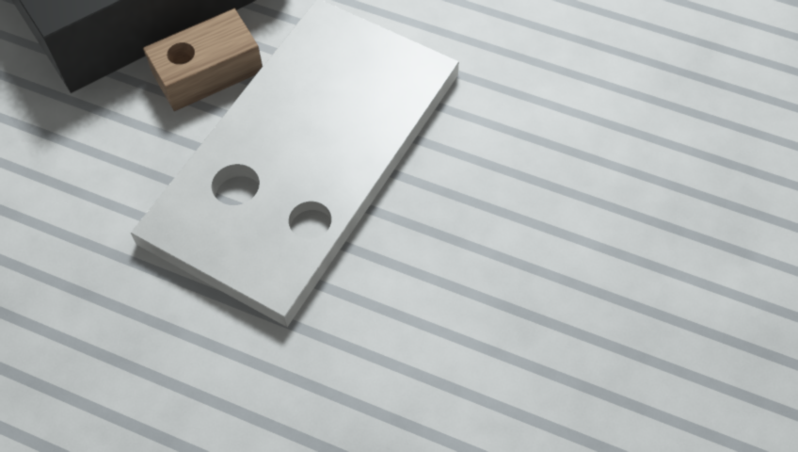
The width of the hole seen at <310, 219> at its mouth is 2.7 centimeters.
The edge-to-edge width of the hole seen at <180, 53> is 1.9 centimeters.
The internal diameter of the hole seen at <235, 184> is 3.1 centimeters.
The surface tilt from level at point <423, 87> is 0°.
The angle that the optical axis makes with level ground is 61°.
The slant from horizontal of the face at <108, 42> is 90°.
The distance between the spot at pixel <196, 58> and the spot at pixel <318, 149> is 10.7 centimeters.
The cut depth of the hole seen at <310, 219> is 1.1 centimeters.
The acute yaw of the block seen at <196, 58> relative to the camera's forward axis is 61°.
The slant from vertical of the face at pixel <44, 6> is 90°.
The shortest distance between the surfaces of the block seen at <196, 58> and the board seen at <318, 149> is 0.5 centimeters.
